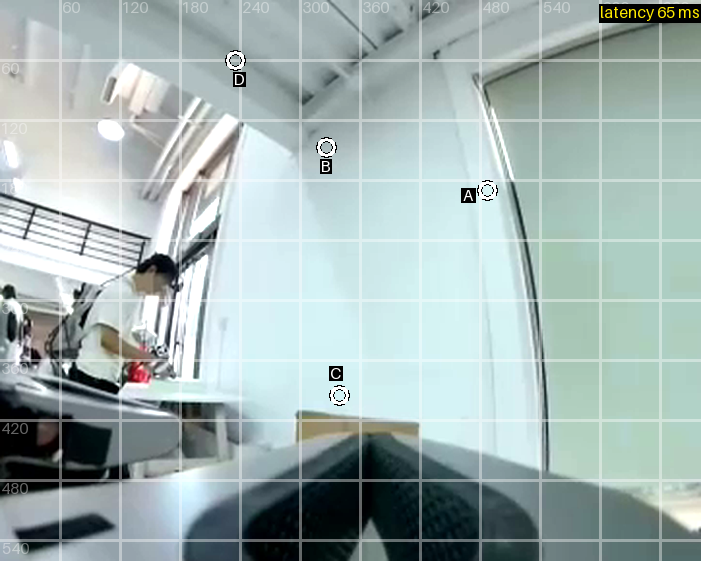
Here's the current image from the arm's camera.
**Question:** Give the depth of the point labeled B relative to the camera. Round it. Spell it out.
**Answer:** one hundred seventy-three centimetres

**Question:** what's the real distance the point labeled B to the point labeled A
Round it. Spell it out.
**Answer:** one hundred twelve centimetres

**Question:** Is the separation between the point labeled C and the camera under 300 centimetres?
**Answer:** yes

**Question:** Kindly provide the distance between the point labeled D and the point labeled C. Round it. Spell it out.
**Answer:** one hundred ninety-eight centimetres

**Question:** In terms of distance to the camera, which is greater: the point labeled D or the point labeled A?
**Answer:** the point labeled D

